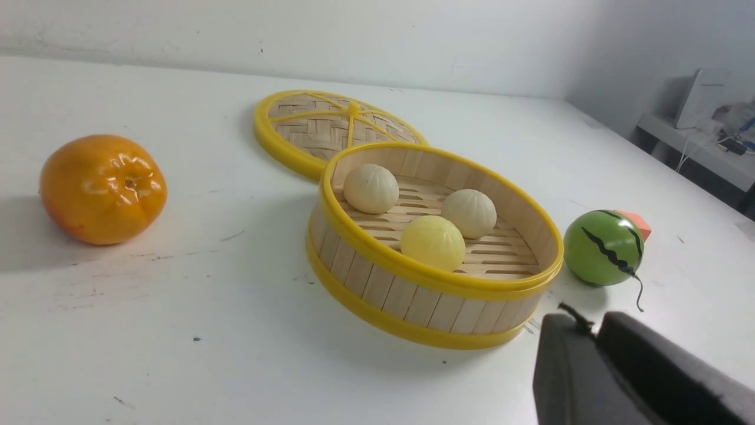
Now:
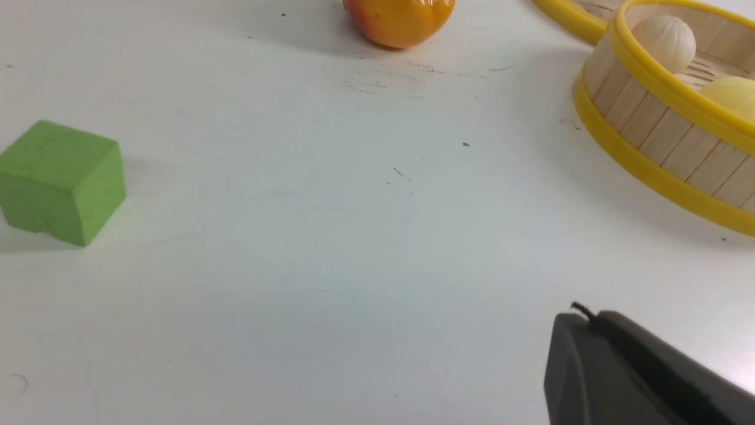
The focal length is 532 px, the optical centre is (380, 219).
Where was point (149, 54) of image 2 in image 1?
out of view
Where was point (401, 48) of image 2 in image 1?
[119, 243]
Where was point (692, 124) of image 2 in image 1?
[394, 275]
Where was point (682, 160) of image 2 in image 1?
[396, 303]
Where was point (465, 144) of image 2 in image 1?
[195, 338]
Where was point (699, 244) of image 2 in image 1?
[423, 376]
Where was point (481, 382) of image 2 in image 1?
out of view
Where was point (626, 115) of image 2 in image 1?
[345, 270]
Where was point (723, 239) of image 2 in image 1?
[443, 364]
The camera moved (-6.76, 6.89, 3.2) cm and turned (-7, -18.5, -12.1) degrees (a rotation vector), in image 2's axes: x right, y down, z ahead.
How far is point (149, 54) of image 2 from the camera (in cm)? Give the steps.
Same point in image 1: out of view, so can't triangulate
Depth by eye ≈ 33.4 cm
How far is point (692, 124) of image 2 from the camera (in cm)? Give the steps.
Same point in image 1: (394, 275)
Lens distortion: small
With the camera's turn undone = (394, 275) rotated by (7, 18.5, 12.1) degrees = (566, 232)
Disparity in x = 566 - 692 = -126 px
Pixels from centre = 566 - 380 = 186 px
Depth = (focal length * move right - pixels from centre * move ahead) / disparity = (532 * (-6.76) - 186 * 3.2) / (-126) = (-3596.32 - 595.2) / (-126) = -4191.52 / (-126) = 33.3 cm
